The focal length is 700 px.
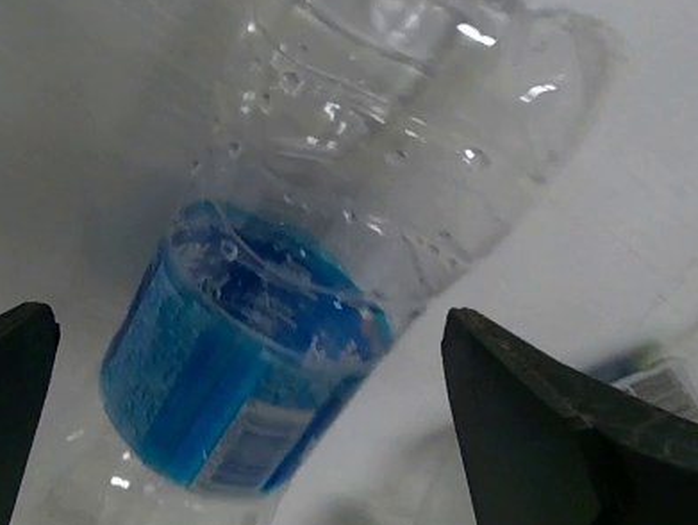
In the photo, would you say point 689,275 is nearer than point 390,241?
No

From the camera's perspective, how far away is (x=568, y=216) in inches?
8.15

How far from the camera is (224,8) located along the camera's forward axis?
0.157m

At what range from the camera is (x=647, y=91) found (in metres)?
0.189

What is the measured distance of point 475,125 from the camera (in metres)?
0.186

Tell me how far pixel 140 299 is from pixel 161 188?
3.6cm

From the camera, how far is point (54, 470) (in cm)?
23.0

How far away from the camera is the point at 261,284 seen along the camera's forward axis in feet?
0.471

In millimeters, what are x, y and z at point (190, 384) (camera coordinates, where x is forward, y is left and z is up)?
(144, 33, -25)

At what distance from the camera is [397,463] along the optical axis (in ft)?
0.837

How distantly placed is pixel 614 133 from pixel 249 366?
0.119m

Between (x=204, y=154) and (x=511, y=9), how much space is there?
0.083 m

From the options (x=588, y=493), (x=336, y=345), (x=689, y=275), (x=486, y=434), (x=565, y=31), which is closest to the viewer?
(x=588, y=493)

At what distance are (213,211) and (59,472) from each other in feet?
0.439

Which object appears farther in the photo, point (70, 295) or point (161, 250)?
point (70, 295)

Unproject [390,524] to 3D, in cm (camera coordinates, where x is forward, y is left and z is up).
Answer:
(27.4, -1.5, -10.0)

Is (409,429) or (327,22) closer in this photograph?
(327,22)

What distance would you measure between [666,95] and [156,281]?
0.139 metres

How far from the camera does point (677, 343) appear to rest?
9.60 inches

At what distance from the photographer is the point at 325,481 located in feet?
0.836

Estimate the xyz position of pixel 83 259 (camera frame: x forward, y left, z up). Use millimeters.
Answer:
(187, 74, 1)

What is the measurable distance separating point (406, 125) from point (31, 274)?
110 millimetres

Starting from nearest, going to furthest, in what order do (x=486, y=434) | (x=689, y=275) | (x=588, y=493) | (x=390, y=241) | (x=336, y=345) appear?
(x=588, y=493)
(x=486, y=434)
(x=336, y=345)
(x=390, y=241)
(x=689, y=275)
